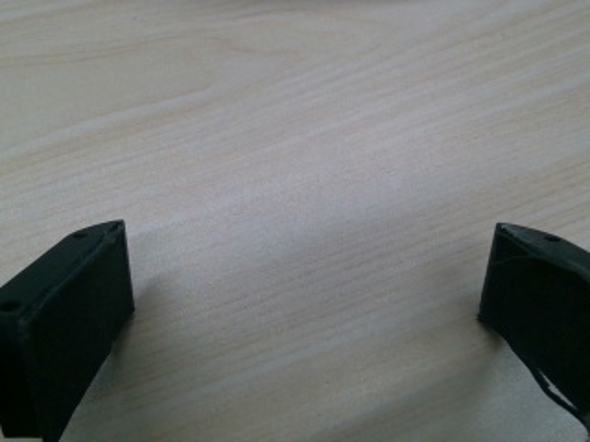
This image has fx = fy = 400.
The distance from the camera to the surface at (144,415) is 8.9 cm.
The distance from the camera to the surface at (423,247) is 11.1 cm.
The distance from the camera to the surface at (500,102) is 13.6 cm.
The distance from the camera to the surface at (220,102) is 13.2 cm.
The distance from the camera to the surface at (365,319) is 10.1 cm.
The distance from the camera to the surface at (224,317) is 10.0 cm.
